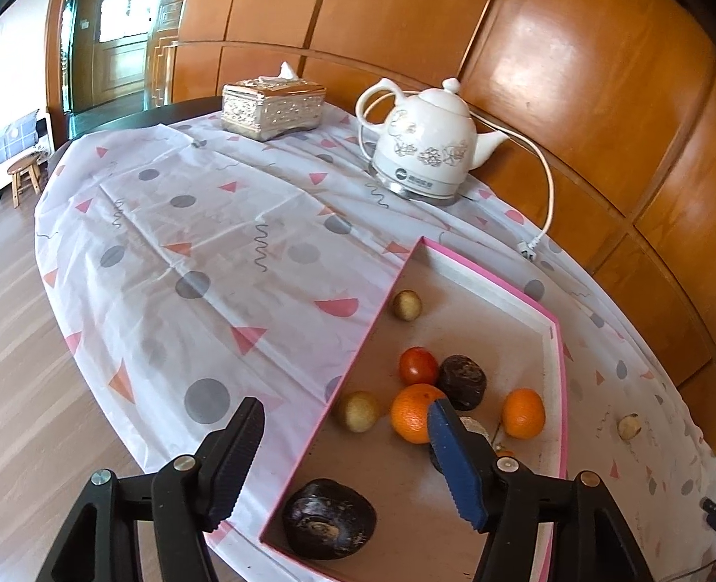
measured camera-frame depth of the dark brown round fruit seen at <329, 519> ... 115 millimetres.
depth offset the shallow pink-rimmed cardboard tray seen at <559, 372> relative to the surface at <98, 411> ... 86 millimetres.
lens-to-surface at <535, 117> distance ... 396 millimetres.
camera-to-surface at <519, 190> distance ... 479 millimetres.
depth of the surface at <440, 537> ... 142 millimetres.
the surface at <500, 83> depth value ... 401 millimetres.
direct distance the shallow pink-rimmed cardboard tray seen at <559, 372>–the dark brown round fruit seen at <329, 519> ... 249 millimetres.
